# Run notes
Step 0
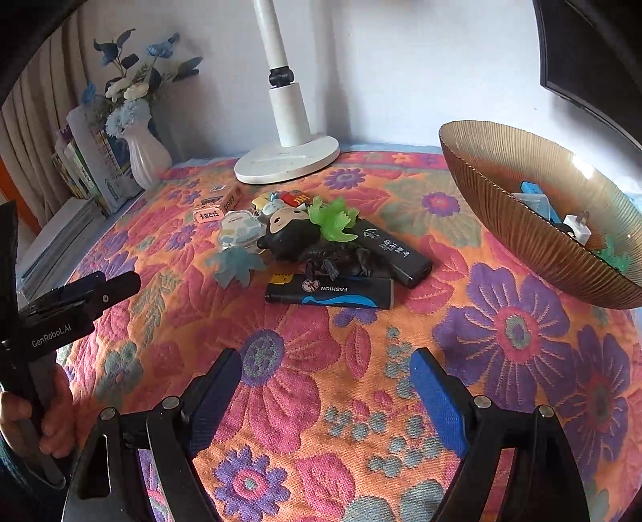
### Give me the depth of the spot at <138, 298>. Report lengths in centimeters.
Approx. 19 cm.

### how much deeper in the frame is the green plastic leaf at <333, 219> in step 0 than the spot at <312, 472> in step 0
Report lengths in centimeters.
Approx. 8 cm.

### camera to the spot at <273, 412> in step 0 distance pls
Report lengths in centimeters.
Approx. 12 cm.

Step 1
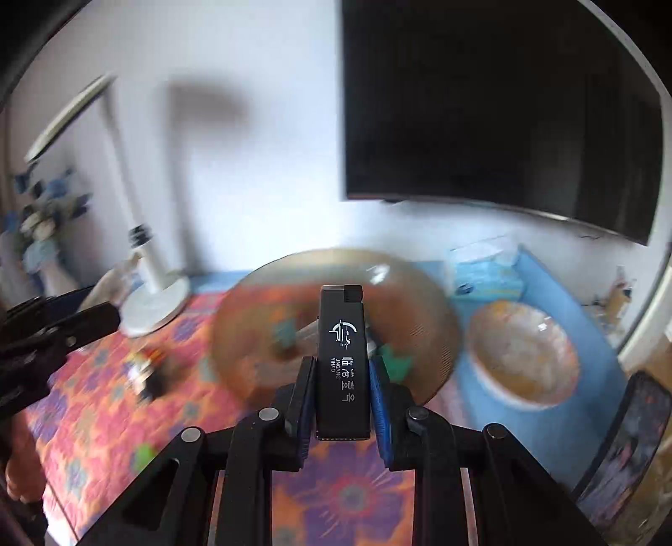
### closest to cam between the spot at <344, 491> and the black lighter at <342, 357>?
The black lighter at <342, 357>.

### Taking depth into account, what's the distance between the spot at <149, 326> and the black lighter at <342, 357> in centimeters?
Approx. 38 cm.

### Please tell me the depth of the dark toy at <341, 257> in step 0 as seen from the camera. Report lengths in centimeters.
Approx. 15 cm.

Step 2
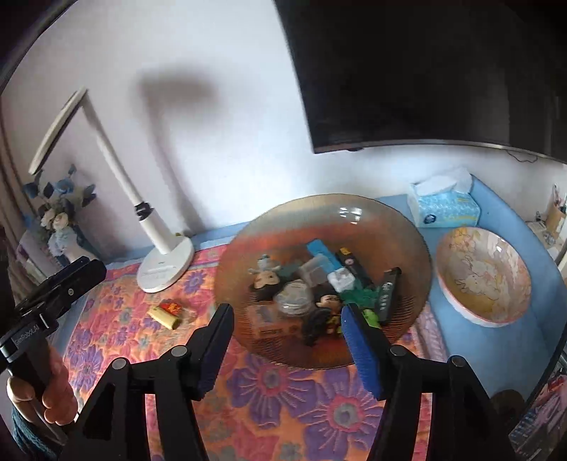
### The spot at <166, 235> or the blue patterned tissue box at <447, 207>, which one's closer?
The blue patterned tissue box at <447, 207>.

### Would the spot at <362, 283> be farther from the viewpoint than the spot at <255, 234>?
No.

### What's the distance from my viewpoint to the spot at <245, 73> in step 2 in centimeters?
Approx. 28 cm.

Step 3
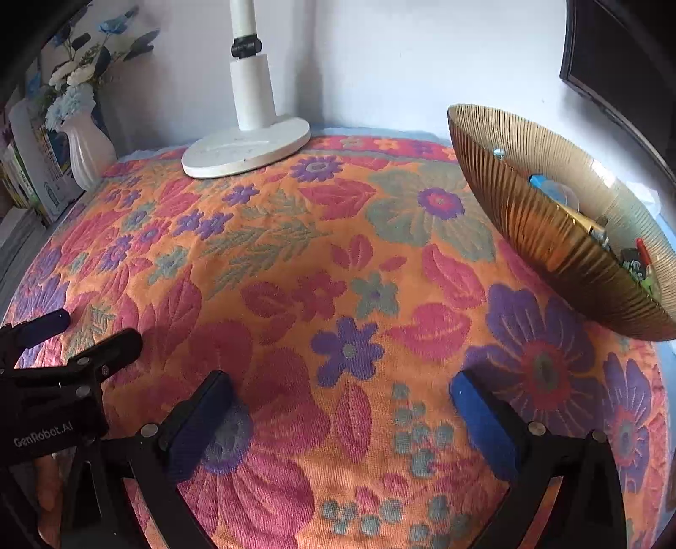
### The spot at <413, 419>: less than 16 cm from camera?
Yes.

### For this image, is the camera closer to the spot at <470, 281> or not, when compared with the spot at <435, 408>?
No.

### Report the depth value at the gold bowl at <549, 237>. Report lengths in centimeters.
Approx. 8 cm.

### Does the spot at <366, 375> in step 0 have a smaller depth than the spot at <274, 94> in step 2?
Yes.

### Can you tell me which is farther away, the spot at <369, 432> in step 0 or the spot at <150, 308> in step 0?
The spot at <150, 308> in step 0.

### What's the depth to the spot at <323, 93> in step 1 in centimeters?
Approx. 30 cm.

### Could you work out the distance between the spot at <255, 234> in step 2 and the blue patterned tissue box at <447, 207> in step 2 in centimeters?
Approx. 34 cm.

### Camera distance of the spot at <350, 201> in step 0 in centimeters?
Approx. 23 cm.

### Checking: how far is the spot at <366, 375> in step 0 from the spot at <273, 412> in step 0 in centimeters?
Approx. 5 cm.

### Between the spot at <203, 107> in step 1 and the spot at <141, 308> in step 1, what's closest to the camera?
The spot at <203, 107> in step 1.

